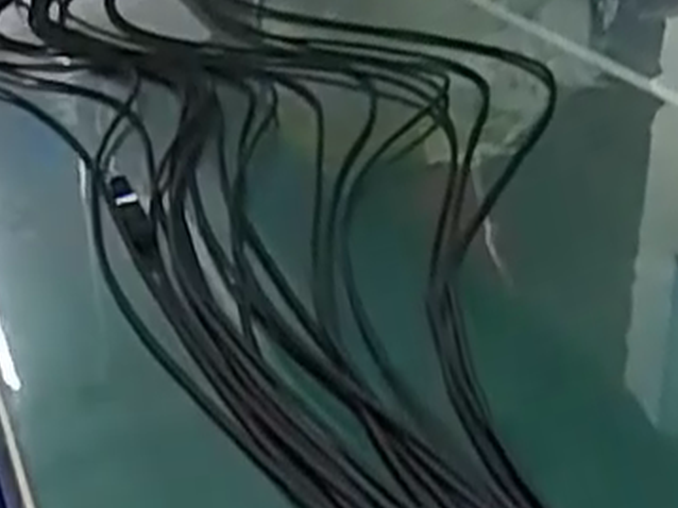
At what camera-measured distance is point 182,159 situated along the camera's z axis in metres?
0.838

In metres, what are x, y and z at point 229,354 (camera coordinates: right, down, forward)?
(-0.052, 0.048, 0.596)

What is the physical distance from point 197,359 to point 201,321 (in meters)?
0.025

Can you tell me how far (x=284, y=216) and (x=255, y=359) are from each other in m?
0.293

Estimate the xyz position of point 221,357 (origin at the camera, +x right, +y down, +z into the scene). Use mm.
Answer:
(-56, 50, 598)

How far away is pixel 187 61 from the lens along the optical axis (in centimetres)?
99.6

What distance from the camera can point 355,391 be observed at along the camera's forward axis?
1.848 ft

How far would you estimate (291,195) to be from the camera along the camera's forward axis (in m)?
0.872

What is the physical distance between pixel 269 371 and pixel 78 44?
47.4 centimetres

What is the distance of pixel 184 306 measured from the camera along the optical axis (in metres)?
0.639

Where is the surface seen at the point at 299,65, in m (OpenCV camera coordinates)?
(-0.032, -0.153, 1.013)

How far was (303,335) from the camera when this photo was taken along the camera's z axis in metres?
0.618

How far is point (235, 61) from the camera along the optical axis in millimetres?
992

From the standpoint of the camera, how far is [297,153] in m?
0.909

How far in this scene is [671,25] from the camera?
67.75 inches
